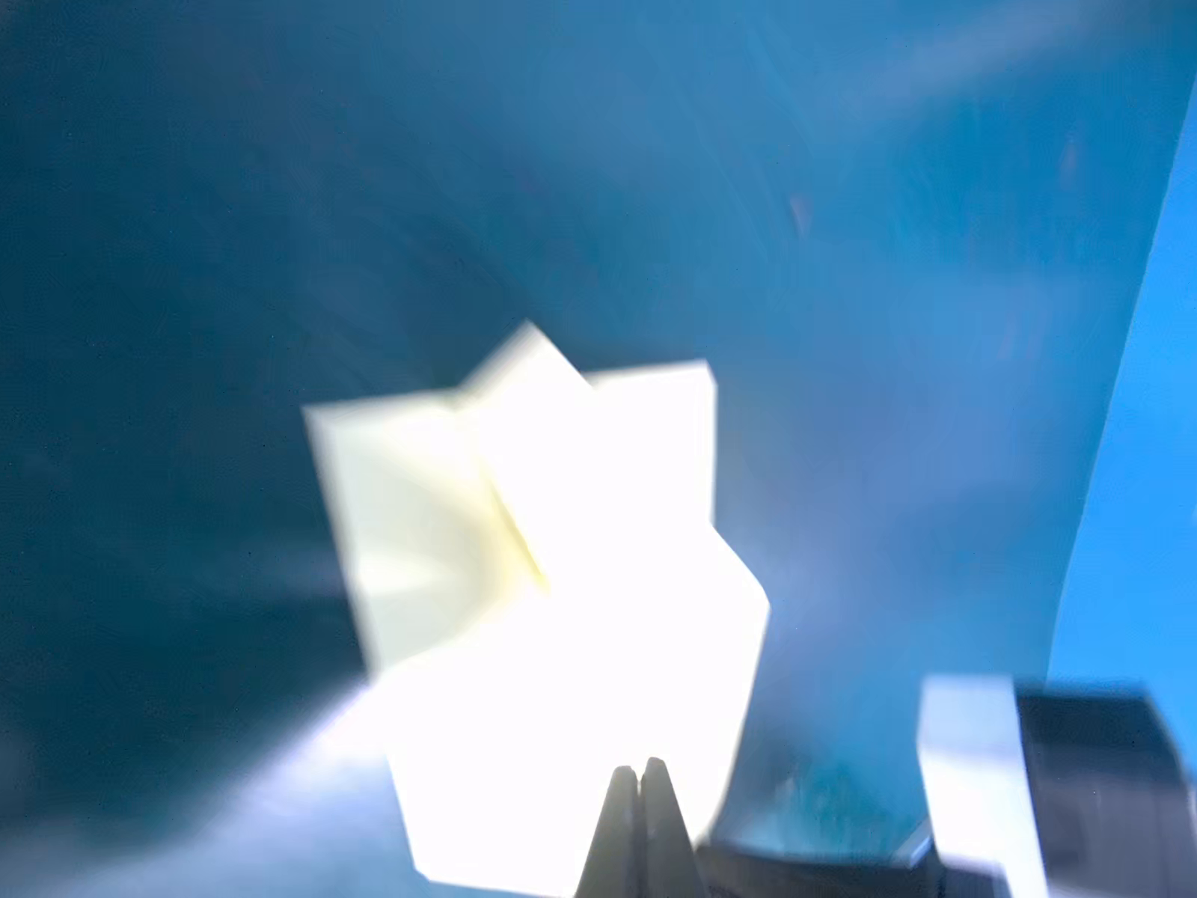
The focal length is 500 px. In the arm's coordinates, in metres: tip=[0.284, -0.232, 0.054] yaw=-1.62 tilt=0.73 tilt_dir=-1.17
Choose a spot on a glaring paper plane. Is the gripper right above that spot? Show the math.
Glaring paper plane: at (539, 569)
Where the gripper would land: (523, 658)
Error right in the picture ≈ 0.004 m
Error up in the picture ≈ 0.022 m
Picture right, in the arm's axes = (cos(yaw), sin(yaw)) = (cos(-1.62), sin(-1.62)) = (-0.049, -0.999)
Picture up, in the arm's axes = (-sin(yaw), cos(yaw)) = (0.999, -0.049)
Move = error right · picture right + error up · picture up = 0.004 · (-0.049, -0.999) + 0.022 · (0.999, -0.049) = (0.022, -0.005) m
Goal = tip + move = (0.284, -0.232) + (0.022, -0.005) = (0.306, -0.237) m
Length of the move = √(0.022² + (-0.005)²) = 0.023 m
Lined up (within 0.02 m)? 0.023 ≥ 0.02, so no
